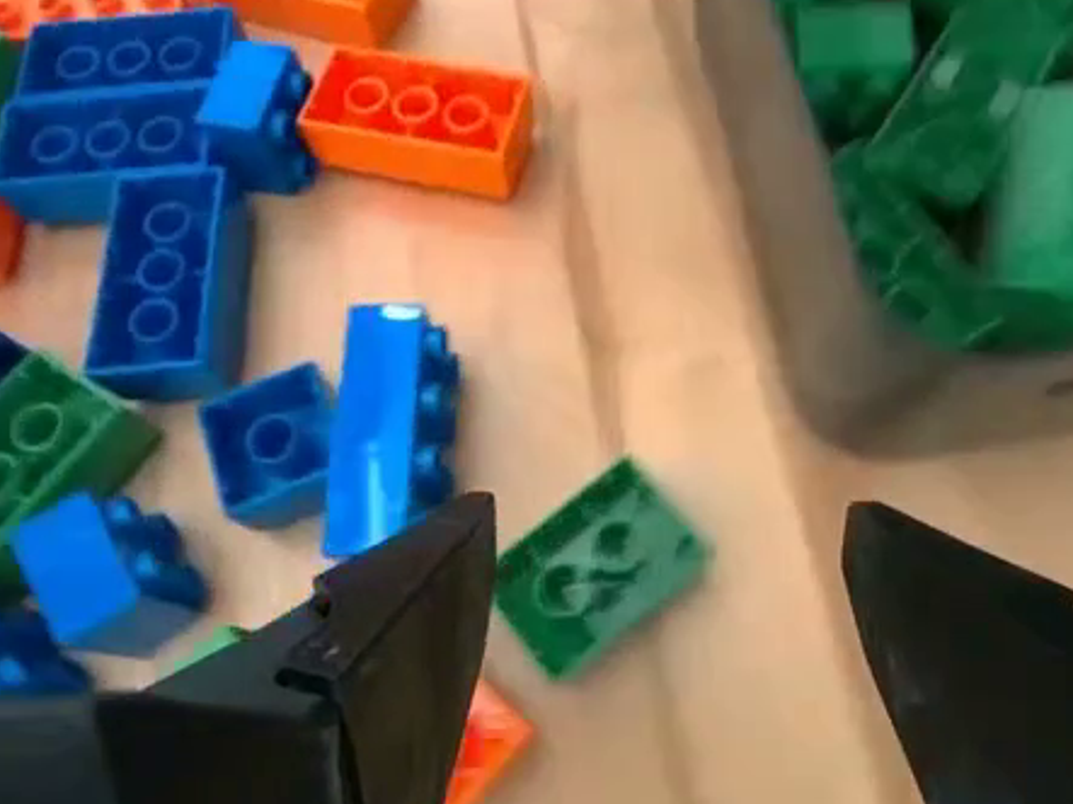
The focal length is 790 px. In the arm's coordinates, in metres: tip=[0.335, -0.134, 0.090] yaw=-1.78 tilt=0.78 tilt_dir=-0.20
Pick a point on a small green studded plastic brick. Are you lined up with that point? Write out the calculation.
Small green studded plastic brick: pixel (609, 560)
Where the gripper would land if it went straight down: (655, 644)
Error right in the picture ≈ -0.011 m
Error up in the picture ≈ 0.017 m
Picture right, in the arm's axes = (cos(yaw), sin(yaw)) = (cos(-1.78), sin(-1.78)) = (-0.208, -0.978)
Picture up, in the arm's axes = (-sin(yaw), cos(yaw)) = (0.978, -0.208)
Move = error right × picture right + error up × picture up = -0.011 × (-0.208, -0.978) + 0.017 × (0.978, -0.208) = (0.019, 0.007) m
Goal = tip + move = (0.335, -0.134) + (0.019, 0.007) = (0.354, -0.127) m
Length of the move = √(0.019² + 0.007²) = 0.02025 m
Lined up (within 0.02 m)? 0.02025 ≥ 0.02, so no
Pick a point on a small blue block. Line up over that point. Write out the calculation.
Small blue block: pixel (265, 422)
Where the gripper would land if it went straight down: (655, 644)
Error right in the picture ≈ -0.098 m
Error up in the picture ≈ 0.051 m
Picture right, in the arm's axes = (cos(yaw), sin(yaw)) = (cos(-1.78), sin(-1.78)) = (-0.208, -0.978)
Picture up, in the arm's axes = (-sin(yaw), cos(yaw)) = (0.978, -0.208)
Move = error right × picture right + error up × picture up = -0.098 × (-0.208, -0.978) + 0.051 × (0.978, -0.208) = (0.070, 0.085) m
Goal = tip + move = (0.335, -0.134) + (0.070, 0.085) = (0.405, -0.049) m
Length of the move = √(0.070² + 0.085²) = 0.110 m
Already lined up (within 0.02 m)? 0.110 ≥ 0.02, so no
